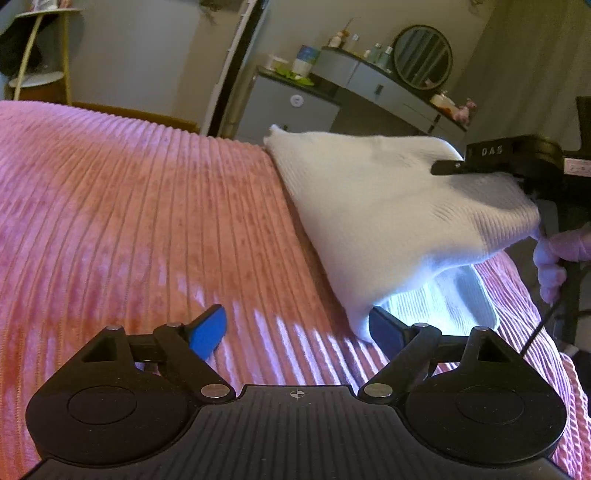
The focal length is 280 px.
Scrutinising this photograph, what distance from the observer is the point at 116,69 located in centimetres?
113.3

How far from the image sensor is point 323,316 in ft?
0.583

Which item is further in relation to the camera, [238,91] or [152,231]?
[238,91]

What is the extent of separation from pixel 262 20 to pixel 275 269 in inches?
52.14

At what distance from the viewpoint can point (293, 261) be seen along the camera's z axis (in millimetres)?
208

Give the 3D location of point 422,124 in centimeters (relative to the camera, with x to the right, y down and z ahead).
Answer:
(66.5, -62.7, 123.7)

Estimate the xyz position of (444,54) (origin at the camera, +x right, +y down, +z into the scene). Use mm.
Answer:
(945, -1197, 1240)

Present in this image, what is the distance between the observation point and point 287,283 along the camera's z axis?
0.614 feet

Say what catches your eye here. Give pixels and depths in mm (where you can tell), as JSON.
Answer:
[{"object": "white ribbed knit garment", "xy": [388, 207]}, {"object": "pink corded bedspread", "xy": [129, 207], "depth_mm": 168}]

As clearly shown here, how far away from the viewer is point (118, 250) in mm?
139

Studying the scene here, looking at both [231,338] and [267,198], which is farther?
[267,198]

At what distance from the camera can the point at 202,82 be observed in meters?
1.336

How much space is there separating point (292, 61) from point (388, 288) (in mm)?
1500

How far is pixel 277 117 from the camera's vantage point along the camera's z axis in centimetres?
112.4

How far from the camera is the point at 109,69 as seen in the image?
1.114 m

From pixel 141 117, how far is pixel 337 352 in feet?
5.755

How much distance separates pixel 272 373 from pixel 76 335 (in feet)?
0.327

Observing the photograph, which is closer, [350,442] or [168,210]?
[350,442]
